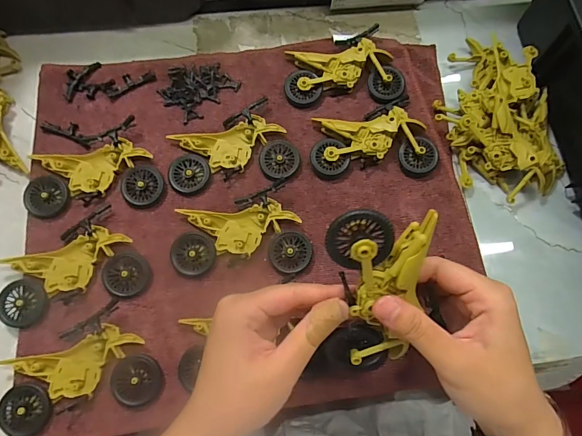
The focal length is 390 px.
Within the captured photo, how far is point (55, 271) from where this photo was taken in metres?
0.330

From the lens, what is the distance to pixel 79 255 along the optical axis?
333 millimetres

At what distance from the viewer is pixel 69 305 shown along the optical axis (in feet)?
1.079

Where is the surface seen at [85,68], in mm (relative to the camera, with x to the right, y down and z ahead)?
(-202, -148, 390)

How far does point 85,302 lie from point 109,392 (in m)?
0.075

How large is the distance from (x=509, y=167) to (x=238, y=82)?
27.0 centimetres

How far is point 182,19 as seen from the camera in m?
0.417

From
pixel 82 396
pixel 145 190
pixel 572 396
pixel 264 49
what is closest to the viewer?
pixel 82 396

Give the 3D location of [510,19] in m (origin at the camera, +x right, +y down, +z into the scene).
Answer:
(0.241, -0.219, 0.414)

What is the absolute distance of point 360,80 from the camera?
0.385m

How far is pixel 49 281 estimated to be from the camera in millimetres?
328

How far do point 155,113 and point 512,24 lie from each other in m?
0.390

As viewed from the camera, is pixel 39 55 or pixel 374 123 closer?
pixel 374 123

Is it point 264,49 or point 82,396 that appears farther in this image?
point 264,49

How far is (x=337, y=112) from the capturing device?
15.06 inches

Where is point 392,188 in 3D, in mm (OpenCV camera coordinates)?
(96, -27, 360)

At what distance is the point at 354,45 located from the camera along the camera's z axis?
1.267 ft

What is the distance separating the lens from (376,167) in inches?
14.30

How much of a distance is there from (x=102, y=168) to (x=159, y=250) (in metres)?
0.093

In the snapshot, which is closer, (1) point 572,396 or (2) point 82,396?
(2) point 82,396

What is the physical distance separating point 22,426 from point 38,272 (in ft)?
0.380

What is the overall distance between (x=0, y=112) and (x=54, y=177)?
0.081 meters

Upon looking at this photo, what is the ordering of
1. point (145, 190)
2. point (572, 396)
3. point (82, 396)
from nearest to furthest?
point (82, 396)
point (145, 190)
point (572, 396)
